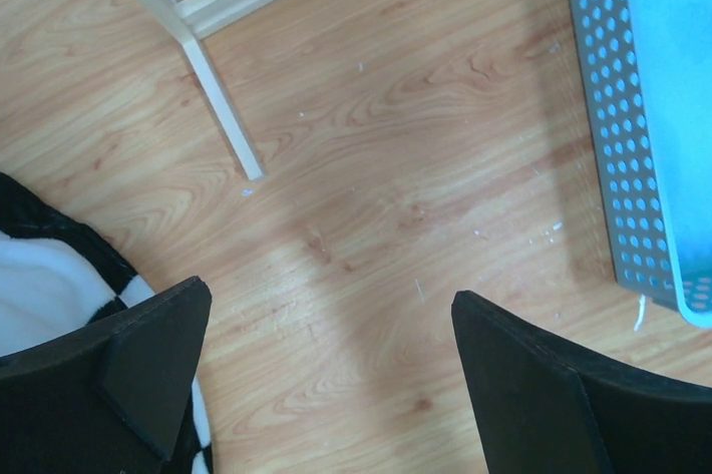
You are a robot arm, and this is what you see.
lateral gap to the light blue basket at (662,42):
27.7 cm to the right
the light blue basket at (662,42) depth estimate:
36.1 cm
